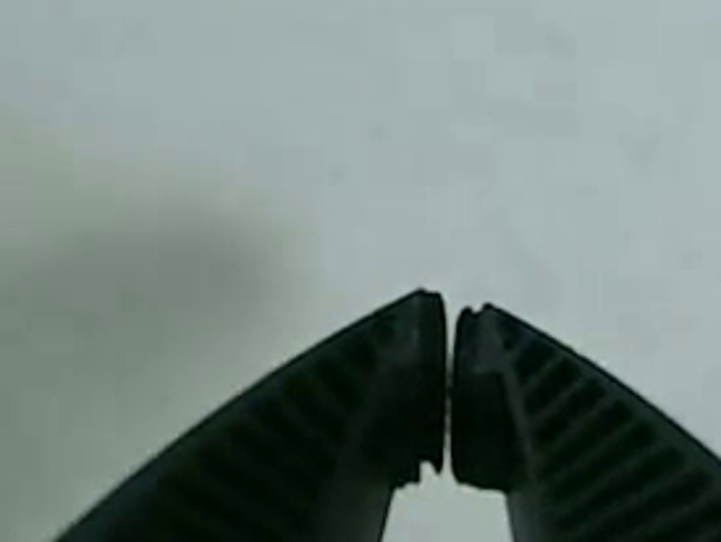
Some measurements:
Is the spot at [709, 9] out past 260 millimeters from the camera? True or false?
False.
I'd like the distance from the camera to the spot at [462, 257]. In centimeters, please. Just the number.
15.9
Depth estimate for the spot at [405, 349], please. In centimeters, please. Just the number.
12.3
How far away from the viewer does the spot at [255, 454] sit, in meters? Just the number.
0.109
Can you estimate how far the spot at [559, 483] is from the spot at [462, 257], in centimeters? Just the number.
5.9
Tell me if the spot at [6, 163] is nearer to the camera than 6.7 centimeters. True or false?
False.
